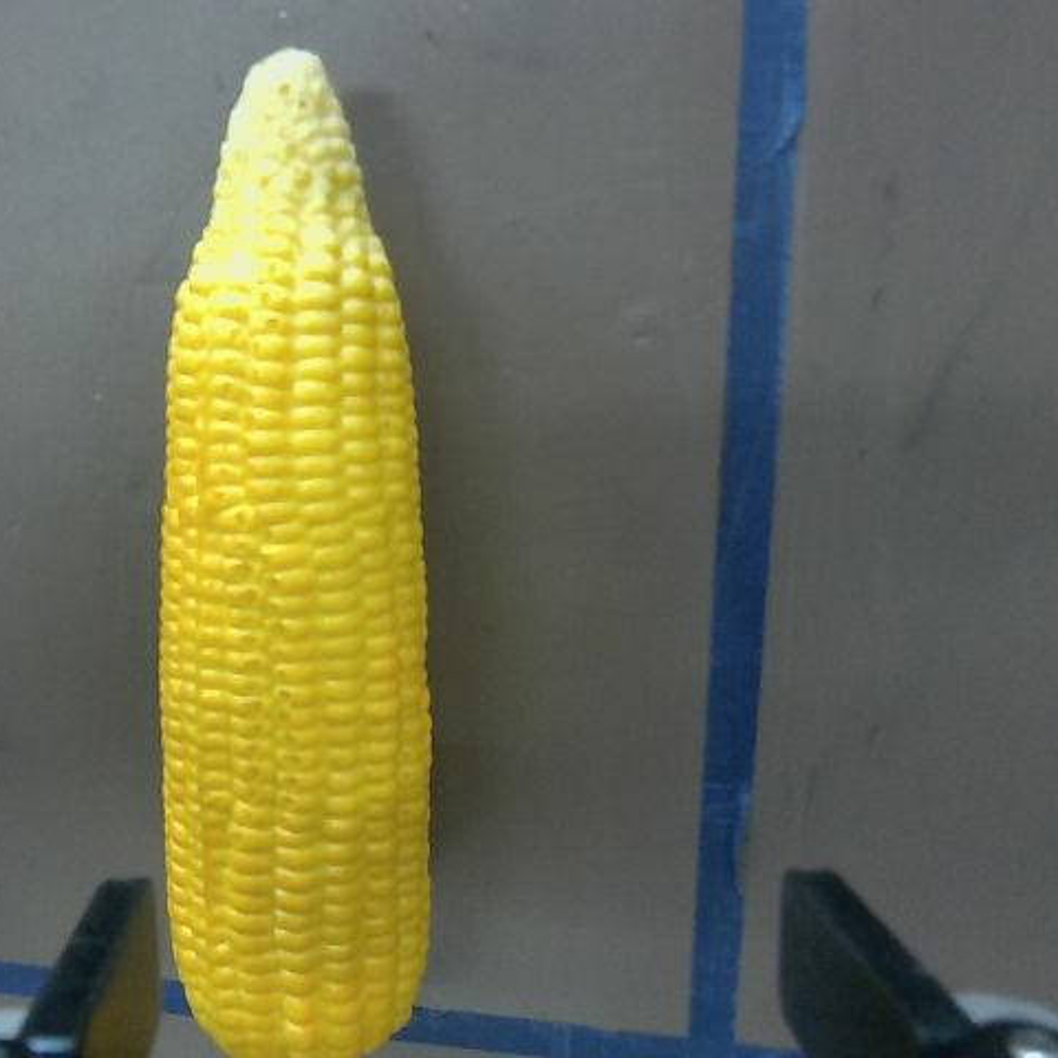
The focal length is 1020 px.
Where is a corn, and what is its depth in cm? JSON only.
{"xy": [294, 684], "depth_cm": 16.8}
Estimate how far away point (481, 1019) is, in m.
0.231
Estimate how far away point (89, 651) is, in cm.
22.6
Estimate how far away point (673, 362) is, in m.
0.187
